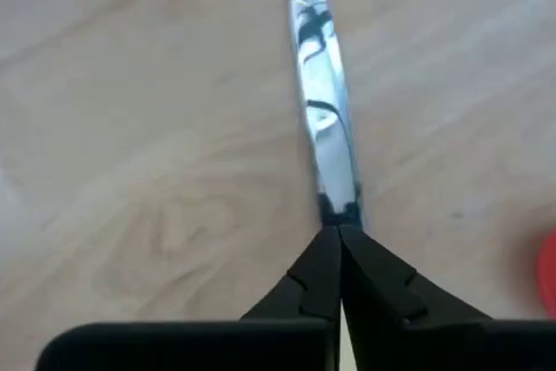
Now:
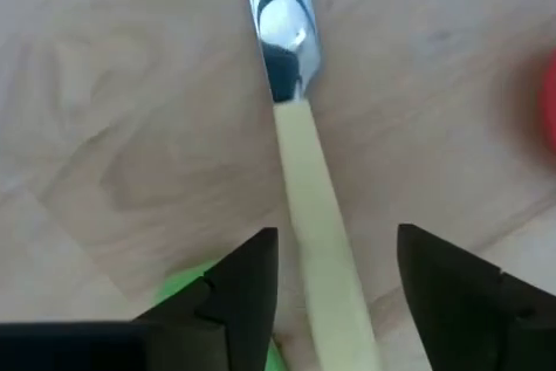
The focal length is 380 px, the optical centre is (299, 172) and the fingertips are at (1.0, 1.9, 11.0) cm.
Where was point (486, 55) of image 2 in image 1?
[492, 230]
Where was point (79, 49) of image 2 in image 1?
[182, 210]
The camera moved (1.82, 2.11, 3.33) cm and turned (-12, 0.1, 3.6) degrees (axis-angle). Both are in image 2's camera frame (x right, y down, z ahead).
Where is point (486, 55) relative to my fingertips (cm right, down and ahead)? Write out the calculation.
Same point in image 1: (492, 230)
Lens distortion: small
Without the rotation = (492, 230) rotated by (12, -0.1, -3.6) degrees = (491, 138)
Shift in y = 138 - 55 = 83 px
Pixels from centre = 138 - 172 = -34 px
Depth = (focal length * move down - pixels from centre * move ahead) / shift = (380 * 2.11 - (-34) * 3.33) / 83 = (801.8 - (-113.22)) / 83 = 915.02 / 83 = 11.0 cm
Right of the camera = (x - centre x) * depth / focal length = (486 - 299) * 11.0 / 380 = 5.4 cm
Down from the camera = (y - centre y) * depth / focal length = (55 - 172) * 11.0 / 380 = -3.4 cm
From the fingertips = (right, down, depth) - fingertips = (5.4, -3.4, 11.0) - (1.0, 1.9, 11.0) = (4.4, -5.3, 0.0) cm
Between the fingers? no
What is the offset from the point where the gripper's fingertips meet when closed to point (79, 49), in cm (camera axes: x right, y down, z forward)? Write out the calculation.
Same point in image 1: (182, 210)
Lens distortion: small
Without the rotation = (182, 210) rotated by (12, -0.1, -3.6) degrees = (181, 137)
Shift in x = 181 - 79 = 102 px
Pixels from centre = 181 - 299 = -118 px
Depth = (focal length * move right - pixels from centre * move ahead) / shift = (380 * 1.82 - (-118) * 3.33) / 102 = (691.6 - (-392.94)) / 102 = 1084.54 / 102 = 10.6 cm
Right of the camera = (x - centre x) * depth / focal length = (79 - 299) * 10.6 / 380 = -6.1 cm
Down from the camera = (y - centre y) * depth / focal length = (49 - 172) * 10.6 / 380 = -3.4 cm
From the fingertips = (right, down, depth) - fingertips = (-6.1, -3.4, 10.6) - (1.0, 1.9, 11.0) = (-7.1, -5.3, -0.4) cm
Between the fingers? no
